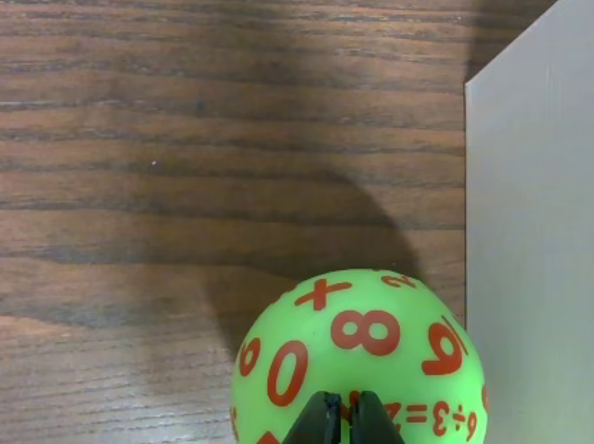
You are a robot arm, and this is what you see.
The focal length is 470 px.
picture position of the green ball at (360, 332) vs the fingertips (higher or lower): Higher.
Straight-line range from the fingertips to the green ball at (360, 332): 1.9 cm.
